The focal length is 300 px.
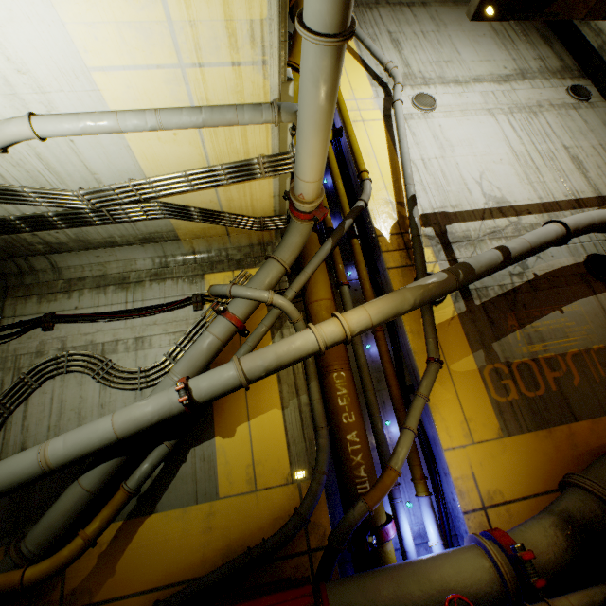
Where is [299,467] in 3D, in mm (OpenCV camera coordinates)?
(-62, 3058, 5641)

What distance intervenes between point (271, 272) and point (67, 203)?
3.64 metres

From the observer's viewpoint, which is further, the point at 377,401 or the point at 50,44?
the point at 377,401

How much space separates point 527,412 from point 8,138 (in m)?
9.74

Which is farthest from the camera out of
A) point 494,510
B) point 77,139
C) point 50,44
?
point 494,510

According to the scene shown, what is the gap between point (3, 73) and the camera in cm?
340

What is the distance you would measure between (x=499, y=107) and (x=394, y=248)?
6.86m

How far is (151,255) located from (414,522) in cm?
777

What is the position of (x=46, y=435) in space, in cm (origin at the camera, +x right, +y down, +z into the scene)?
(-469, 242, 555)

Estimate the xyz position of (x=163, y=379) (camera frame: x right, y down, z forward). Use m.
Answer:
(-2.51, 1.37, 5.45)

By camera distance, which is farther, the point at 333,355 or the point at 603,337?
the point at 603,337

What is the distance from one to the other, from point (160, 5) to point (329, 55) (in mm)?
1788

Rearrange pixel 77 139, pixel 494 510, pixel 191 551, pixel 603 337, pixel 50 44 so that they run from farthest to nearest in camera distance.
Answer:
1. pixel 603 337
2. pixel 494 510
3. pixel 191 551
4. pixel 77 139
5. pixel 50 44

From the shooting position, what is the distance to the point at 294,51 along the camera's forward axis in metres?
8.62

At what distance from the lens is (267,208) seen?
6301 mm

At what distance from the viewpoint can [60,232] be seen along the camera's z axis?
19.3ft

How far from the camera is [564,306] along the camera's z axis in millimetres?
7297

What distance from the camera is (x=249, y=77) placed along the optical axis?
3885 mm

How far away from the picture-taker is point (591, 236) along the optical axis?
815 cm

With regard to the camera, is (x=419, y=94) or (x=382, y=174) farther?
(x=419, y=94)

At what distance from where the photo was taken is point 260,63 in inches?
148

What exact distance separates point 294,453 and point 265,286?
3.27 m

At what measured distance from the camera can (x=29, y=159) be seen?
4.39 m
